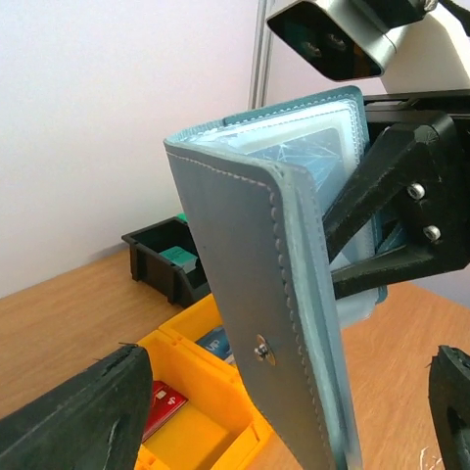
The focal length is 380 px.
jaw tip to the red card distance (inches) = 17
